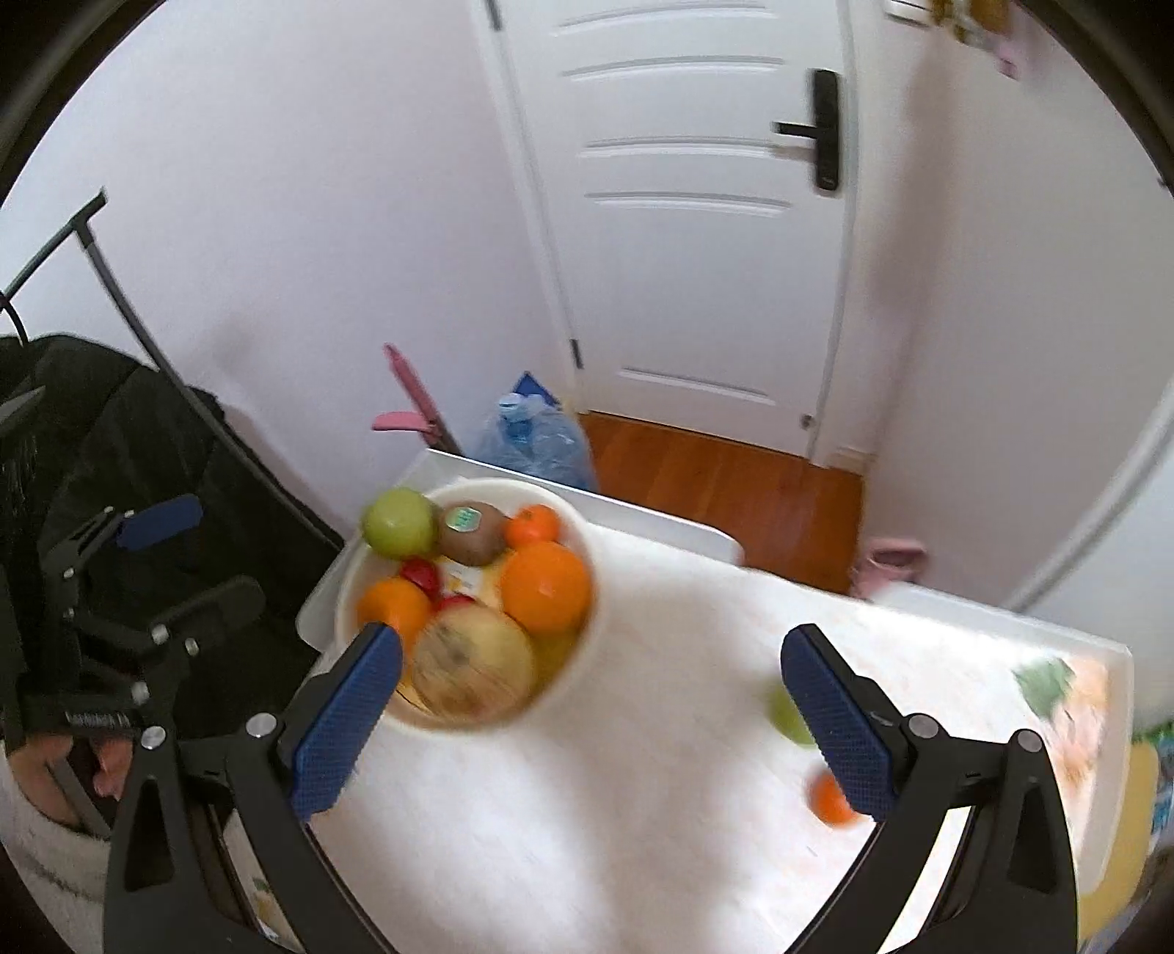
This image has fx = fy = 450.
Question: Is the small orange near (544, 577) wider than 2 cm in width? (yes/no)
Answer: yes

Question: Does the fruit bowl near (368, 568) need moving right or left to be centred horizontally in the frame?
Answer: right

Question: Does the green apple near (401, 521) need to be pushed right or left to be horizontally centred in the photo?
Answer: right

